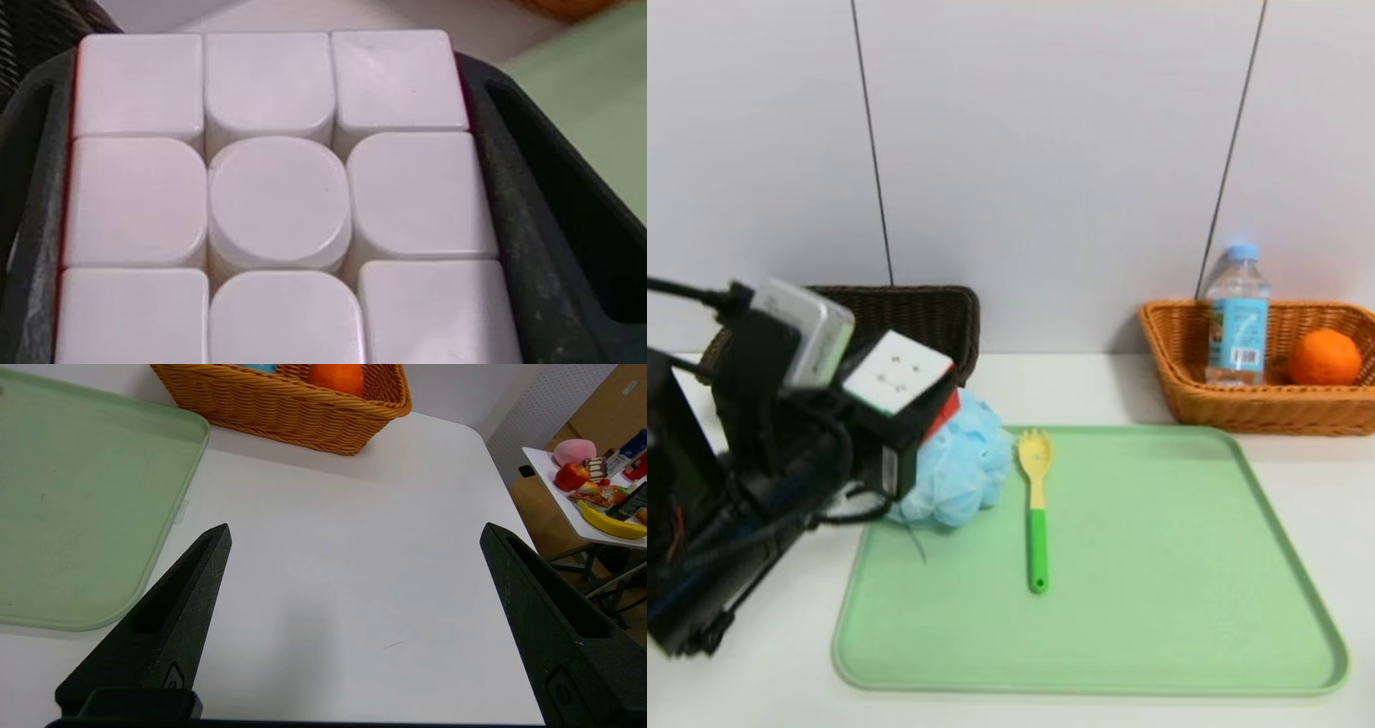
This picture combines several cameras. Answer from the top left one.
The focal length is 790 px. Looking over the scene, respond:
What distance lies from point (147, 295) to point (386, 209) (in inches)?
1.18

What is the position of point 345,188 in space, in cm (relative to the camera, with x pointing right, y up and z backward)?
(0.2, -0.1, -9.8)

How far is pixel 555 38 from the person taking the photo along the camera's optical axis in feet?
1.413

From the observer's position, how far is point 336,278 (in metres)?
0.092

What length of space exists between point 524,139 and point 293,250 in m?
0.033

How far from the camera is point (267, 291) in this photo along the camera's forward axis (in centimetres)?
9.1

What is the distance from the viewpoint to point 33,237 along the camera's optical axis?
0.261 feet

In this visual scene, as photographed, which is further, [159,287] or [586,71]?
[586,71]

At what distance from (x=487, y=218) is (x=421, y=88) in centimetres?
2.0

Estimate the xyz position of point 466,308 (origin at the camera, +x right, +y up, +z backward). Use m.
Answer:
(0.015, -0.014, -0.093)

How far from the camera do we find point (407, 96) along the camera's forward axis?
4.21 inches

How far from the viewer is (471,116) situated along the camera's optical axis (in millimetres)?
108

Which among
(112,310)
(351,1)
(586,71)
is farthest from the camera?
(351,1)

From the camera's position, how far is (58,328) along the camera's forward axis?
0.086 meters

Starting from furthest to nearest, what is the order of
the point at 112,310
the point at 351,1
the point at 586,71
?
the point at 351,1 → the point at 586,71 → the point at 112,310

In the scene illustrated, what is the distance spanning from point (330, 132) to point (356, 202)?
0.042 feet

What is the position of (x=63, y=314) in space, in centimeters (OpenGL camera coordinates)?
(-2.9, -1.5, -8.6)

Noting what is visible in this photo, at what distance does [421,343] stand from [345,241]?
0.014 m

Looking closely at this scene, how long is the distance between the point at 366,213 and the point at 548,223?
2.0 centimetres

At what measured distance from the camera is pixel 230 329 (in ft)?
0.290

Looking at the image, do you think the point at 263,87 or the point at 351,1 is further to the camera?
the point at 351,1

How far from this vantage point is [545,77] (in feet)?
1.314
